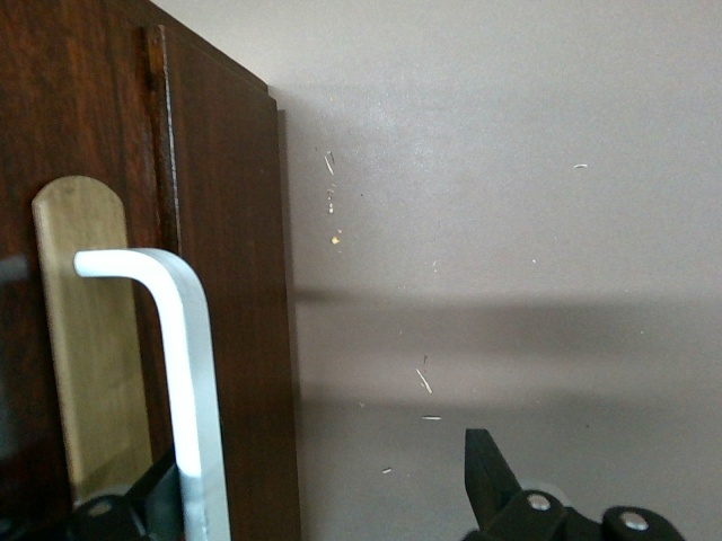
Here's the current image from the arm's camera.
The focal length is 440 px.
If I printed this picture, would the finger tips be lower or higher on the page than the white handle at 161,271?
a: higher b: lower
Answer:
b
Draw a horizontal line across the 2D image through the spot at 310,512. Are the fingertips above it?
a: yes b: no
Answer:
a
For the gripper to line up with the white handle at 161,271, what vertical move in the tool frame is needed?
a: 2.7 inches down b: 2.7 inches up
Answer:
b
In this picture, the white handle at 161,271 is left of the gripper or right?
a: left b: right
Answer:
a
